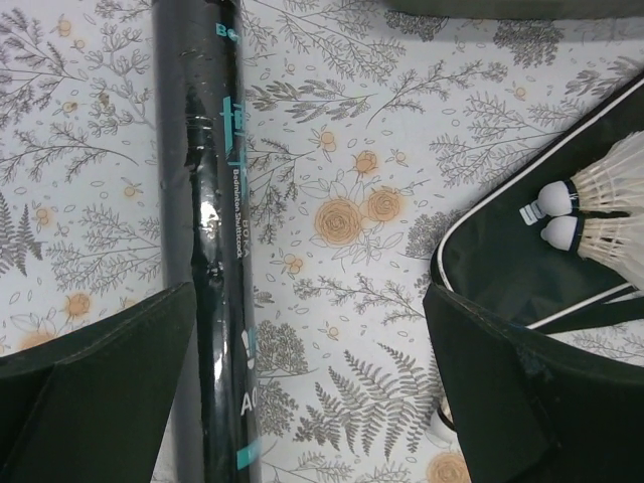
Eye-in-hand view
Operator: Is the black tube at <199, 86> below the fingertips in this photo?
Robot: No.
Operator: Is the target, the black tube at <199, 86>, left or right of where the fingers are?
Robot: Left.
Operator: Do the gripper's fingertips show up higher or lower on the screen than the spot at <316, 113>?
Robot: Lower.
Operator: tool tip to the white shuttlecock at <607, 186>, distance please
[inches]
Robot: 10.1 inches.
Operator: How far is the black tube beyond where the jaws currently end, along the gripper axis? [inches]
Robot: 6.9 inches.
